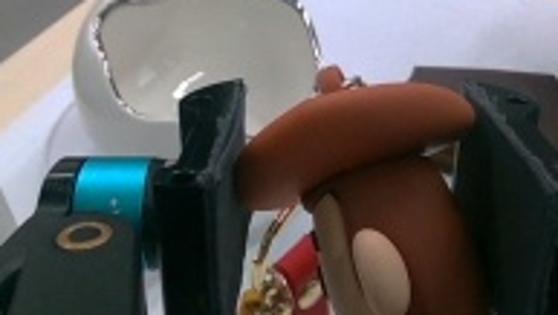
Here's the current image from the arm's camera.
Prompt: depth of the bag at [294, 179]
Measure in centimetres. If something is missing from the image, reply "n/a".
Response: n/a

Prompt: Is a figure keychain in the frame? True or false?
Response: True.

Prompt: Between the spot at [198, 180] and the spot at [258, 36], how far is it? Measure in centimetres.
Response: Roughly 31cm.

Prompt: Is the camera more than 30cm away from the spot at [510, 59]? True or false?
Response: True.

